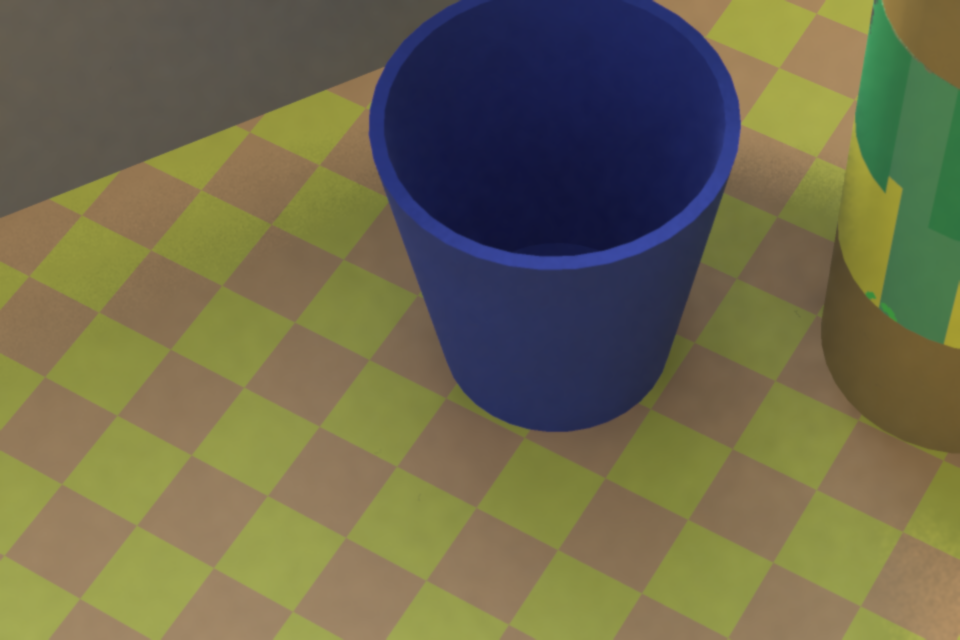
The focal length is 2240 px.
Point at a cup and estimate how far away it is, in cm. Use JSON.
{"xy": [555, 178], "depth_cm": 49.7}
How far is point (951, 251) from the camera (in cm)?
42.6
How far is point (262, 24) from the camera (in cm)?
51.7
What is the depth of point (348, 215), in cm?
52.4
